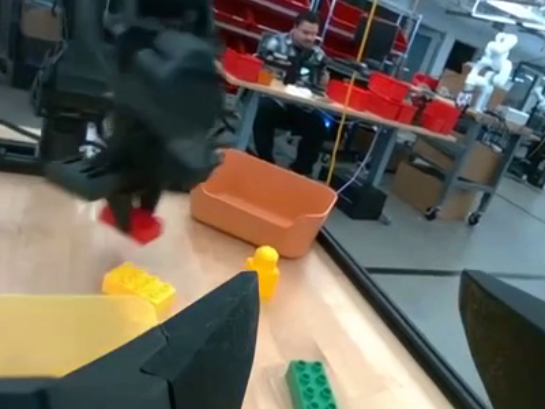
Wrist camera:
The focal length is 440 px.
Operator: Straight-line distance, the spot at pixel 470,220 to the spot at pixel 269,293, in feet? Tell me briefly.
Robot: Just about 12.5 ft.
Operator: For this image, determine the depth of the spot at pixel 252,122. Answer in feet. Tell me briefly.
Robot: It's 9.3 ft away.
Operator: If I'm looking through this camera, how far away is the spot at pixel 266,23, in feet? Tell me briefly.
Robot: The depth is 12.5 ft.
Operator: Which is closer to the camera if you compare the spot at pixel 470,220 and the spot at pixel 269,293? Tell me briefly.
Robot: The spot at pixel 269,293.
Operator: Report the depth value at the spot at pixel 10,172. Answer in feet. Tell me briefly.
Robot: About 2.0 ft.
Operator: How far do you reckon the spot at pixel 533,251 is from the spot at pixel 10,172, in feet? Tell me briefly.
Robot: Around 13.4 ft.
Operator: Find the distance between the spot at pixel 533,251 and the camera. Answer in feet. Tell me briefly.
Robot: That's 12.0 ft.
